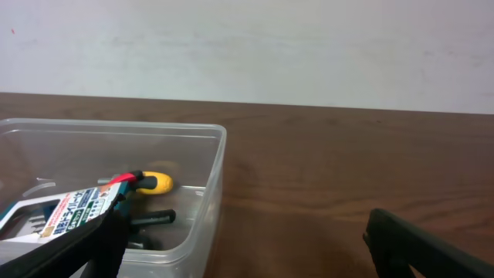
Give the horizontal offset in the image from the fingertips to the package seen at (66, 212).
left 19.0 cm
To center the gripper on the container seen at (212, 177), go left or right?
left
How far forward, along the gripper's axis, is the container seen at (212, 177) from the tips of the jaws?
12.9 cm
